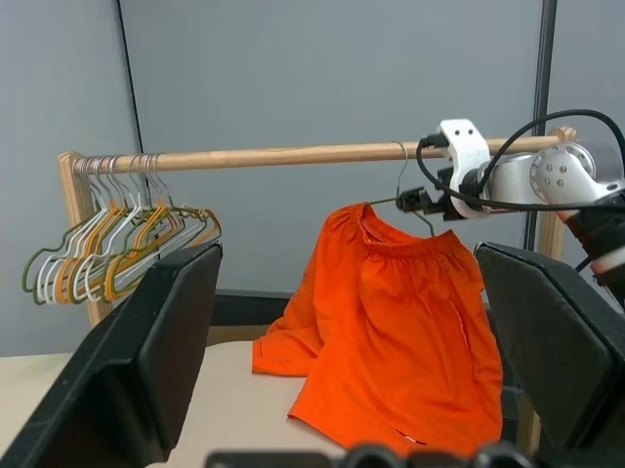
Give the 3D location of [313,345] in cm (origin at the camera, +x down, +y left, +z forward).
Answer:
(17.1, -0.6, 59.5)

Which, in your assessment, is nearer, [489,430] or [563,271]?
[563,271]

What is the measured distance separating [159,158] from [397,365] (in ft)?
1.534

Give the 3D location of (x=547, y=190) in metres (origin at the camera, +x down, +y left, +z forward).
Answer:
(-0.041, -0.212, 0.339)

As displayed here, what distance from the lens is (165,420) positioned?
0.069 m

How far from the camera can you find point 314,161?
623 mm

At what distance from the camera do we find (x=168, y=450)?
73 millimetres

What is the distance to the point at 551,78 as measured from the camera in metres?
1.112

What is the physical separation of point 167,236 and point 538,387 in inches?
24.34

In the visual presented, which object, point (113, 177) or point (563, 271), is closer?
point (563, 271)

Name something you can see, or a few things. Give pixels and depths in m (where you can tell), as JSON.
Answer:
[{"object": "shorts", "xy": [390, 321], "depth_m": 0.564}, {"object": "horizontal rail", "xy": [284, 156], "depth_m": 0.619}, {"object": "wire hanger", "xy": [424, 218]}]

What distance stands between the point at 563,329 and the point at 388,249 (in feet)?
1.728

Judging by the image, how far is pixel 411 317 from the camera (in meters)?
0.555

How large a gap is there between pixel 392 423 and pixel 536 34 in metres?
1.173

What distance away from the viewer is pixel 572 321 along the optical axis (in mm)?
68

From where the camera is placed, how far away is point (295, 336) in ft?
2.035

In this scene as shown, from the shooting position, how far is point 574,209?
0.314 meters

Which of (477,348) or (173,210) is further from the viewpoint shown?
(173,210)
